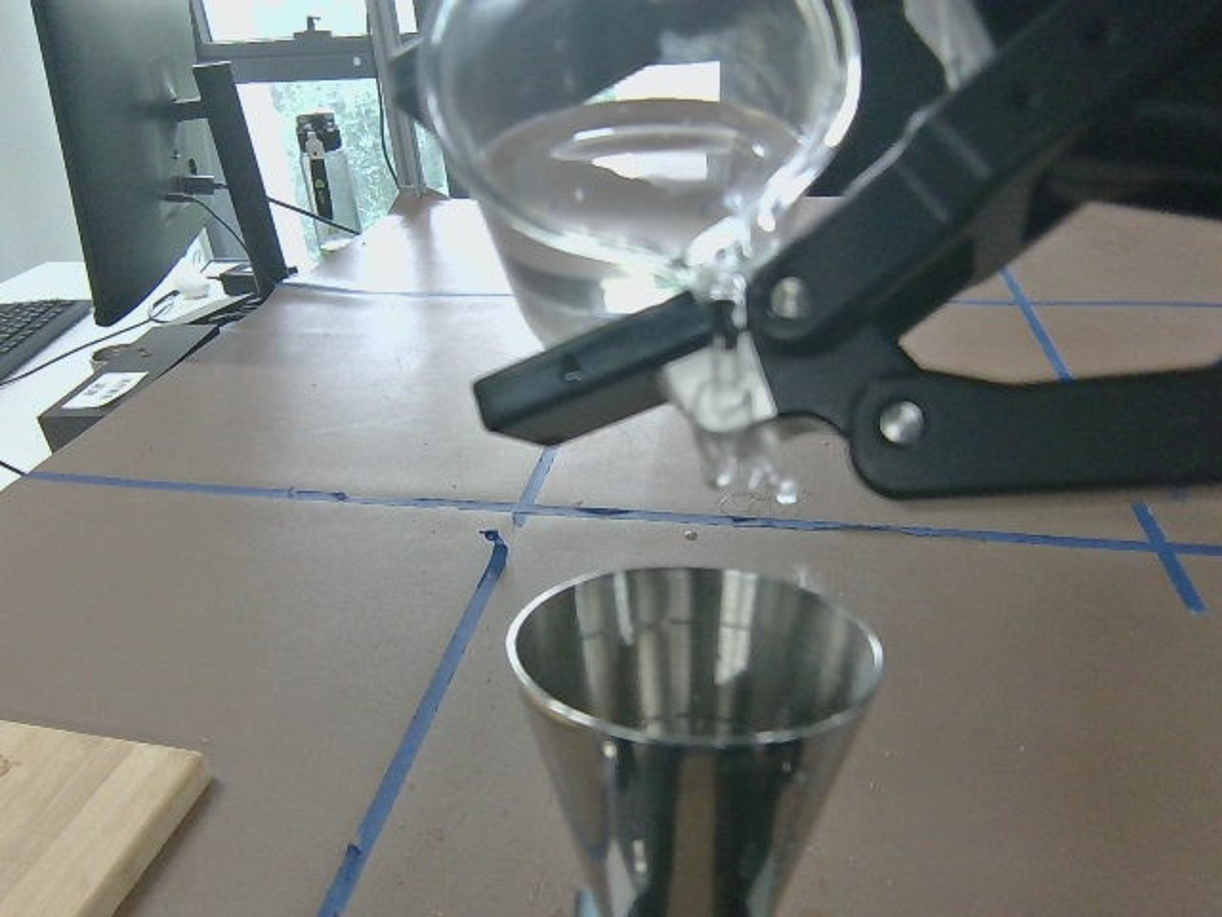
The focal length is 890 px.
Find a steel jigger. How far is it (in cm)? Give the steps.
Position in the image: (694, 755)
Edges: (537, 742), (852, 742)
Size in pixels = 852 − 537 = 315 px
Physical size ≈ 5.9 cm
Depth = focal length × physical size ÷ size in pixels = 890 × 5.9 ÷ 315 = 16.7 cm
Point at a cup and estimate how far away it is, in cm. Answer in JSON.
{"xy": [629, 172], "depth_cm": 15.0}
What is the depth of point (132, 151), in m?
0.89
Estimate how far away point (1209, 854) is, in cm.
36.0
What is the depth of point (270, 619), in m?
0.52
